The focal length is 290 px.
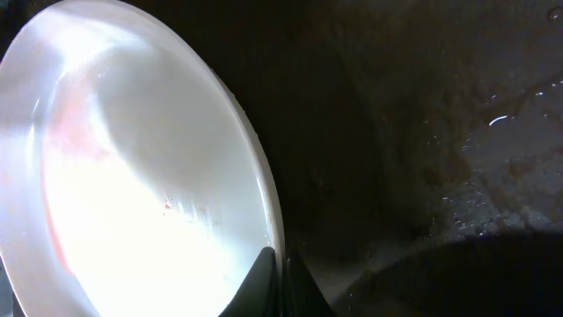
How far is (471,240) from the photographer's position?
8.2 cm

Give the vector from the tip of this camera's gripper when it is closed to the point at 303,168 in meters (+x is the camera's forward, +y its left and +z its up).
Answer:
(0.007, -0.009, 0.031)

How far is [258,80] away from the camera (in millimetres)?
105

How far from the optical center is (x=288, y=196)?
0.106 m

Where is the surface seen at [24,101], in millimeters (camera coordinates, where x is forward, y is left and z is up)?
(175, 157, 34)

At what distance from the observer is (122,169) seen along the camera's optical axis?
0.140 meters

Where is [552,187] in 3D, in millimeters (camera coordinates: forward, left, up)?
(73, -71, -8)

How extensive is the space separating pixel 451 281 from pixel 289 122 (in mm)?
71

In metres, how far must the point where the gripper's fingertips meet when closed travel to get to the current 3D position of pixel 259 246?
0.016

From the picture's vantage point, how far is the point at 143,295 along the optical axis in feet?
0.473

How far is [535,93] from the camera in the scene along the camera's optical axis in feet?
0.239

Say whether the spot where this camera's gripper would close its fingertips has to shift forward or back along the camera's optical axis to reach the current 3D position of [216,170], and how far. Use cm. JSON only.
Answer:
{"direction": "forward", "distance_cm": 1.9}

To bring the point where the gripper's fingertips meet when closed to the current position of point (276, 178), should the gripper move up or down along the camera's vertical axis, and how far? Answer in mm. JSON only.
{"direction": "up", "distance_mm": 27}

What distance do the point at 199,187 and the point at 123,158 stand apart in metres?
0.048

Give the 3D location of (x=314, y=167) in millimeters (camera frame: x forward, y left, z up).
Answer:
(100, -12, -4)

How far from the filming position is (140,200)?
0.137 m

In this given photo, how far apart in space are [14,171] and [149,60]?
13.6 centimetres

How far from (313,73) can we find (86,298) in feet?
0.593

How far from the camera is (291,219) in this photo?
0.347 ft

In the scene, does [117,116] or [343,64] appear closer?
[343,64]

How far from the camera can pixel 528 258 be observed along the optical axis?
7.7cm

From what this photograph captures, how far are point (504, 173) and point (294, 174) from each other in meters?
0.062

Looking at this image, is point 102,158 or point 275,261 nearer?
point 275,261

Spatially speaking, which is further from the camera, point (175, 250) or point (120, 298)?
point (120, 298)

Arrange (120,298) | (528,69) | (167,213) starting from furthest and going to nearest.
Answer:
(120,298), (167,213), (528,69)

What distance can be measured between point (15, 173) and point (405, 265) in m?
0.228

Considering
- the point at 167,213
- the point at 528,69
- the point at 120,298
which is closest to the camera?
the point at 528,69
